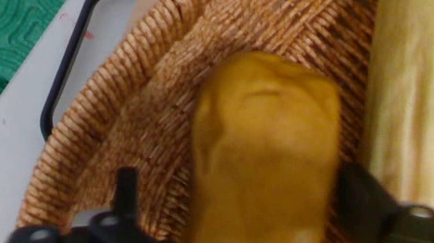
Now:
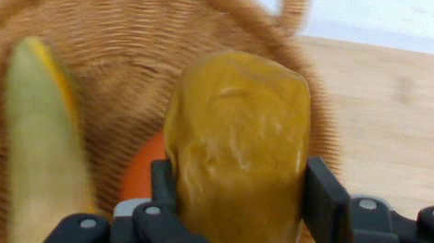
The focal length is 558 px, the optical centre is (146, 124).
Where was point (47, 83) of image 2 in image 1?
out of view
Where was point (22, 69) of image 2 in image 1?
out of view
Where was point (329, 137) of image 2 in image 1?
out of view
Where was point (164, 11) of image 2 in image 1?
out of view
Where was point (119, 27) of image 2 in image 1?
out of view
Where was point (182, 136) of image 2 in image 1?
moved
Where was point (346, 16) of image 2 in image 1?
out of view
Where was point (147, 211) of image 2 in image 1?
on the gripper
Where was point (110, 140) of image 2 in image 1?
out of view
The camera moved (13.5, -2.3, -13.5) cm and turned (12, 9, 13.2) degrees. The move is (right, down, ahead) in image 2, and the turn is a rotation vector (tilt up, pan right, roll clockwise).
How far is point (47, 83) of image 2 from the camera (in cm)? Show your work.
Same point in image 1: out of view, so can't triangulate
Depth ~ 35.7 cm
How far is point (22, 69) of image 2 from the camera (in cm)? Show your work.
Same point in image 1: out of view, so can't triangulate
Depth ~ 36.0 cm
